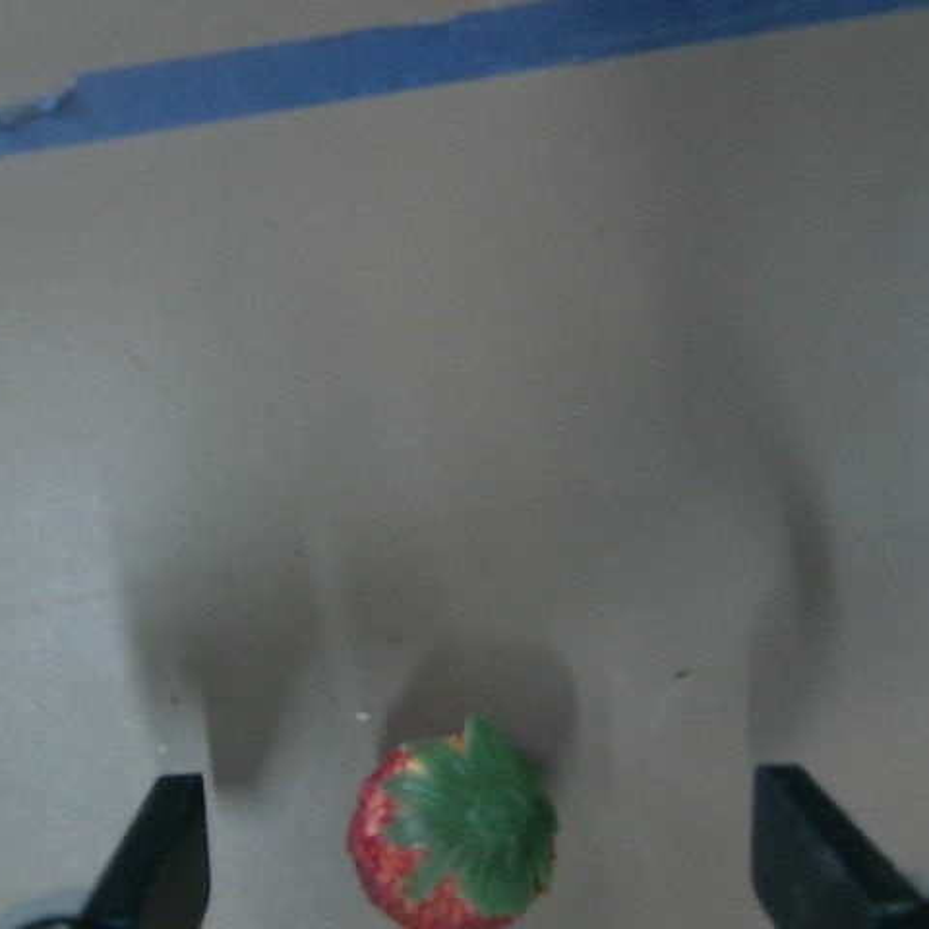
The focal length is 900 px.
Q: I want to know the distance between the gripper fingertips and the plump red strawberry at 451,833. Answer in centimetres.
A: About 3.2cm.
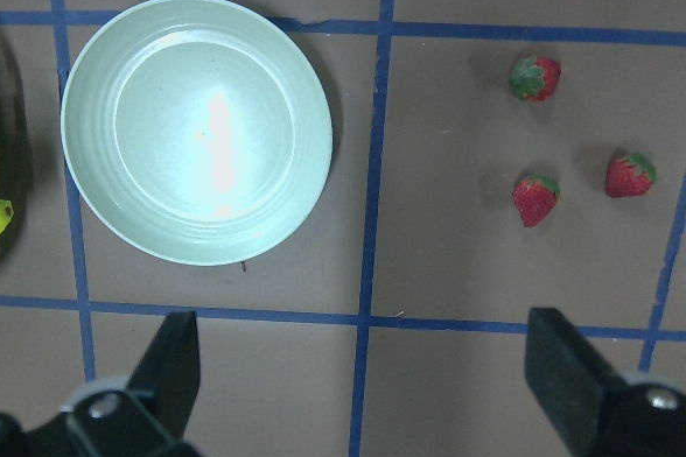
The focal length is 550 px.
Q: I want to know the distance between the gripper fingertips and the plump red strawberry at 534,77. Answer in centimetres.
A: About 27.5cm.
